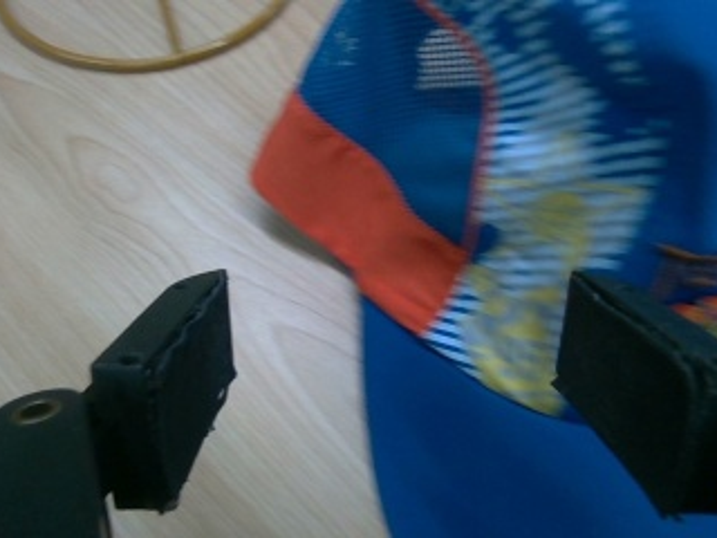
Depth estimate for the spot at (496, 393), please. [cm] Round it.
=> 16
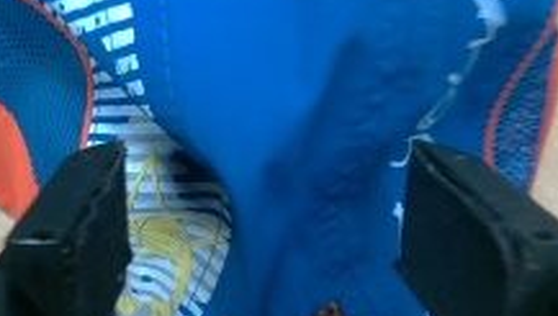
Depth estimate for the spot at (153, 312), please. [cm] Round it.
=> 13
